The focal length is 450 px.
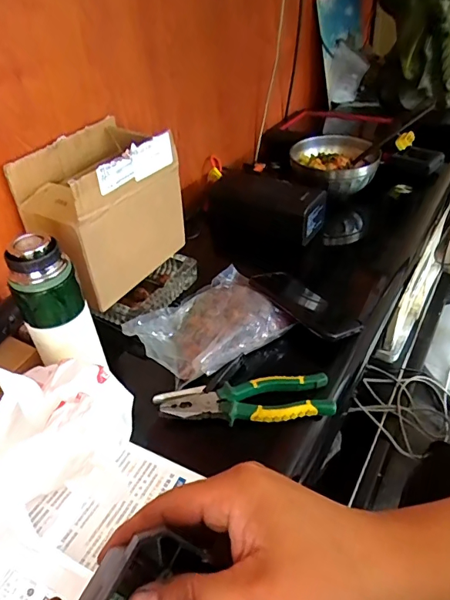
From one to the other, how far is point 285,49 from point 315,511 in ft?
3.453

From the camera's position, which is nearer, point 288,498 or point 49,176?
point 288,498

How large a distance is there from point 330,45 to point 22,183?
3.312 feet

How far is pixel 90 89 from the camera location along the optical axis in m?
0.627

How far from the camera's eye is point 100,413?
477mm

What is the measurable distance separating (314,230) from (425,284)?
49.2 centimetres

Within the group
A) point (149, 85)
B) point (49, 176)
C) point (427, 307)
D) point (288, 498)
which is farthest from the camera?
point (427, 307)

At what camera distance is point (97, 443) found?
0.477 m

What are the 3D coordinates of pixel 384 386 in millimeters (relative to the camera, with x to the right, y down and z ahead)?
(329, 178, 934)

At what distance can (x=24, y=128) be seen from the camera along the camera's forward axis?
0.560m

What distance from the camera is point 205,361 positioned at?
1.685 feet

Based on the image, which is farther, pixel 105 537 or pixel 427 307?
pixel 427 307

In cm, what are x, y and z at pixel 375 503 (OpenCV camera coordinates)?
(27.7, 37.5, 83.5)

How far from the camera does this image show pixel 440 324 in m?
1.069

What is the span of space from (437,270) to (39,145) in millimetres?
976

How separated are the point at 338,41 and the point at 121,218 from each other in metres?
0.997

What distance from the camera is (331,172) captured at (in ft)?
2.714

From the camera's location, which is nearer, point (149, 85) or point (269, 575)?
point (269, 575)

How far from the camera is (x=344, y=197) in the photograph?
828mm

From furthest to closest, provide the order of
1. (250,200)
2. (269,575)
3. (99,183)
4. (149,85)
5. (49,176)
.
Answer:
(250,200), (149,85), (49,176), (99,183), (269,575)

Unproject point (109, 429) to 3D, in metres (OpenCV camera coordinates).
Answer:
(-0.124, 0.138, 0.483)

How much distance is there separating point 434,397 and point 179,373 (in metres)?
0.644

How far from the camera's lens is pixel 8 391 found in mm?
396
